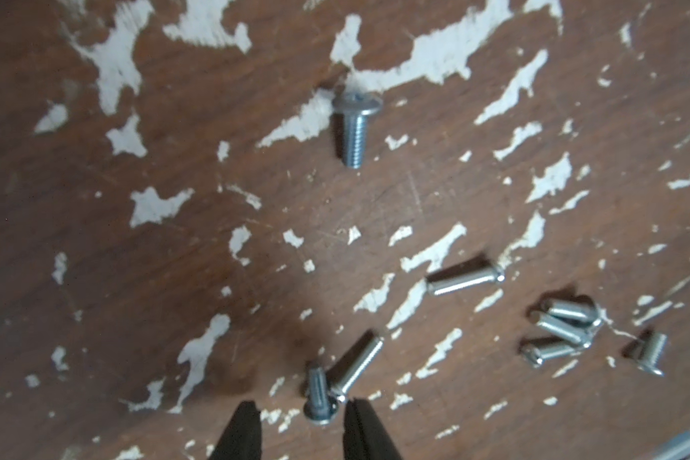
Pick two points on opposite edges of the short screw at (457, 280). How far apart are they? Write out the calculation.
True size ≈ 2.4 cm
Edge pixels: (427, 286), (504, 271)
Size in pixels = sqrt((504 - 427)^2 + (286 - 271)^2) = 78 px
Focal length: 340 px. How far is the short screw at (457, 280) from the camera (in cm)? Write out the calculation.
Depth = focal length * true size / size in pixels = 340 * 2.4 / 78 = 10.5 cm
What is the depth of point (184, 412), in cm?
10.2
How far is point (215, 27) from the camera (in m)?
0.070
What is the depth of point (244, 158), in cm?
8.0
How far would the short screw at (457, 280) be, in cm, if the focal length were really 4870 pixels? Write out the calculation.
Depth = focal length * true size / size in pixels = 4870 * 2.4 / 78 = 149.8 cm
